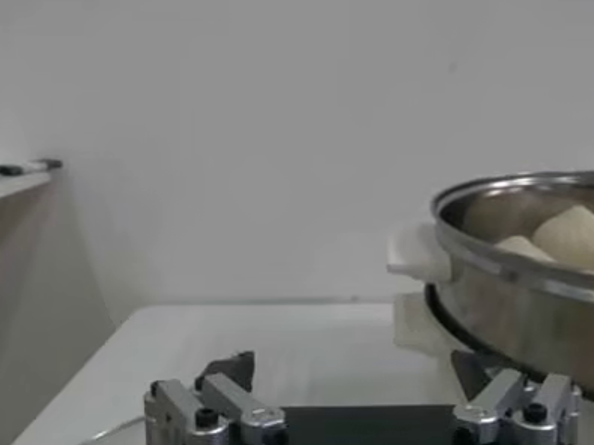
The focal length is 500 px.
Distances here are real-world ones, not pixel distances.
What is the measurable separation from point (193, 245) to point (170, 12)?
0.313 m

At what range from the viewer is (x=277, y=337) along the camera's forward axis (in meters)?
0.631

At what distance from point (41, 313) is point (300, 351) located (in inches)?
17.89

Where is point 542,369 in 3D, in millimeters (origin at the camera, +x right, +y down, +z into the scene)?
(138, 82, 264)

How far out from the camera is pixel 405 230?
385 mm

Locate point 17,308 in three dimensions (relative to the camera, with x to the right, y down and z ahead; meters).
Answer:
(-0.440, 0.137, 0.801)

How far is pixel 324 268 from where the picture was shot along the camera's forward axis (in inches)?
28.13

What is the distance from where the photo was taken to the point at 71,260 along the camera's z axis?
766 mm

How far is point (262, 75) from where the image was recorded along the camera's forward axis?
65.7cm

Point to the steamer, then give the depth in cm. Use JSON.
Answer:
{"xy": [566, 325], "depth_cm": 24.9}

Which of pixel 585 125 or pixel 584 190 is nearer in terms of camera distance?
pixel 584 190

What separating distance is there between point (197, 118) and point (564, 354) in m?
0.554

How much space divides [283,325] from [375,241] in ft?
0.569

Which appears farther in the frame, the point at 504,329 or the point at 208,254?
the point at 208,254

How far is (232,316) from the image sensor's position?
695mm

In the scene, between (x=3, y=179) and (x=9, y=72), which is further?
(x=9, y=72)

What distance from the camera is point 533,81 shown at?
2.000ft

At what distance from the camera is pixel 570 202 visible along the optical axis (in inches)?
17.40
